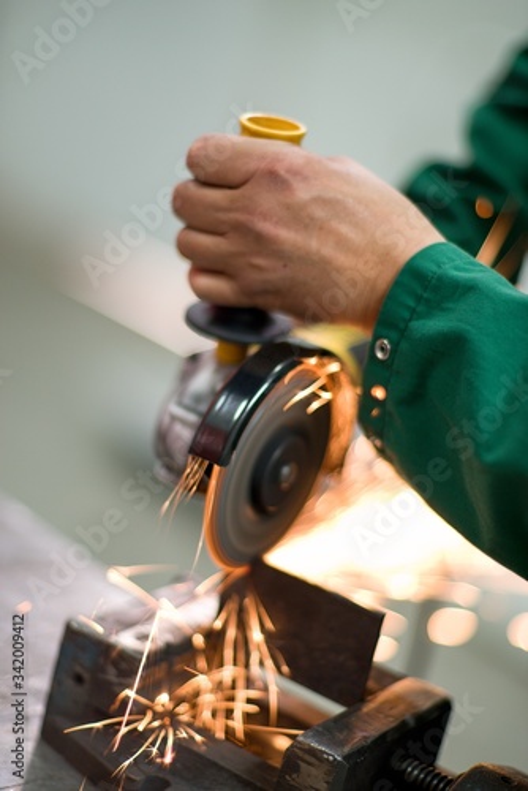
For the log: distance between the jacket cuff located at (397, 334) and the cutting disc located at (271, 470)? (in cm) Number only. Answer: 9.4
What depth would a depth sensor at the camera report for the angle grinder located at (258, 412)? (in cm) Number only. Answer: 84.6
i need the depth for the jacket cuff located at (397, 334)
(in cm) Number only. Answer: 87.0
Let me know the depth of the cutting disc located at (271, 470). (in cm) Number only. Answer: 87.9
